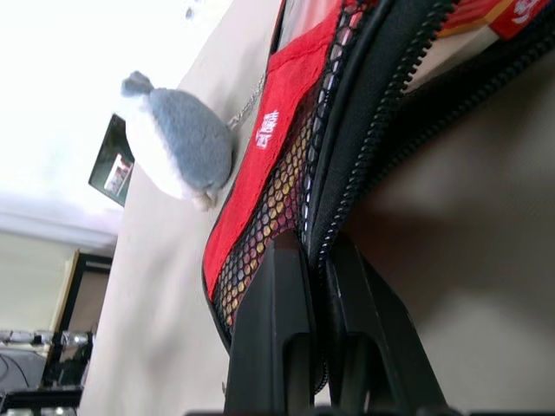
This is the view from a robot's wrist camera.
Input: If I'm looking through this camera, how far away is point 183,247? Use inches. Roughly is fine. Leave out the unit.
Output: 14
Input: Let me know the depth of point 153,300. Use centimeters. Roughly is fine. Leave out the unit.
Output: 38
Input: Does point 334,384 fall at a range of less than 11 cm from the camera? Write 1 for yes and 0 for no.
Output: 1
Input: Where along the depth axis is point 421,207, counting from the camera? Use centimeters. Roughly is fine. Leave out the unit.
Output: 12
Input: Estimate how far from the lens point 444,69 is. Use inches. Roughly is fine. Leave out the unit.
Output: 4
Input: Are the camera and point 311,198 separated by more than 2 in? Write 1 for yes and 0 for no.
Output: 1
